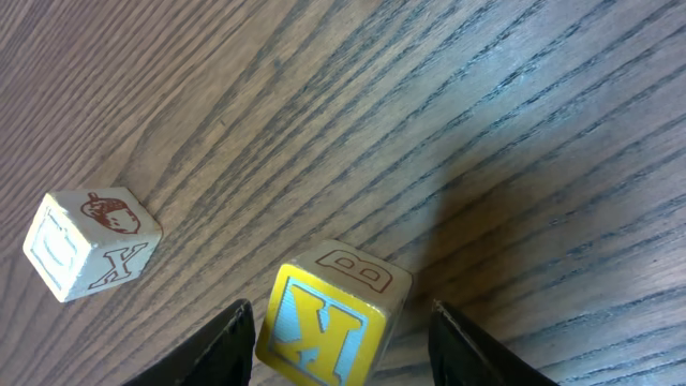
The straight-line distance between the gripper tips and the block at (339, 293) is 1.5 centimetres.
